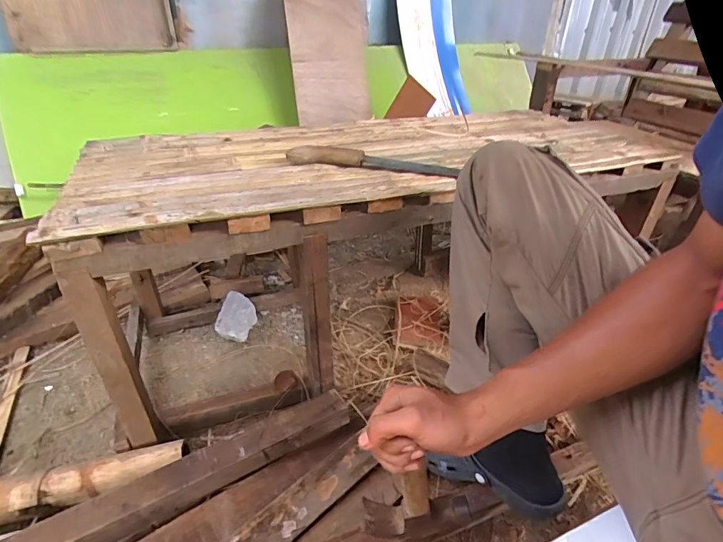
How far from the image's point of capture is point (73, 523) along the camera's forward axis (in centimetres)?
55.4

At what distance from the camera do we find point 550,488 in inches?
22.06

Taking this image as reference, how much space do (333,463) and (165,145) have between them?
0.65 m

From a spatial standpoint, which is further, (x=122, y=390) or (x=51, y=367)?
(x=51, y=367)

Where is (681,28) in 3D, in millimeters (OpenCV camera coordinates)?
(980, -742, 1282)

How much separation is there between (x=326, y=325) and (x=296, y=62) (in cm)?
125.6

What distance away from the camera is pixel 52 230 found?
49.5 cm

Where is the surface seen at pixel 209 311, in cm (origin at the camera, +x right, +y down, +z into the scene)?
(-37.6, 9.9, 103.2)

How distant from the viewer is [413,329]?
1.02 metres

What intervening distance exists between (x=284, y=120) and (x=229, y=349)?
1216mm

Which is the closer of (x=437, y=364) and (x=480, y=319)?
(x=480, y=319)

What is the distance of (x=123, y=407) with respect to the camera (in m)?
0.64

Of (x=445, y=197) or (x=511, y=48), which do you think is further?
(x=511, y=48)

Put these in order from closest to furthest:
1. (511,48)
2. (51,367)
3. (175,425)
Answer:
(175,425)
(51,367)
(511,48)

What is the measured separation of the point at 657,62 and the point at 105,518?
176.4 centimetres

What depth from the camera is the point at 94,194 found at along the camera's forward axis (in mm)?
605

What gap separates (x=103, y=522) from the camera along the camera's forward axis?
552 millimetres

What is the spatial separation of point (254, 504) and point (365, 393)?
0.31m

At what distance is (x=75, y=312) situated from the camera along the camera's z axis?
542 millimetres

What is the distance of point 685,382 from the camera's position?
388 millimetres

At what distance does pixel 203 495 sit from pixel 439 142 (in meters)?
0.78

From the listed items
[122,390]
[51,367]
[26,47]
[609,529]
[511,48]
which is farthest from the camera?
[511,48]

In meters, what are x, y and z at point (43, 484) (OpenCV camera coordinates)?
(-0.473, 0.318, 0.623)
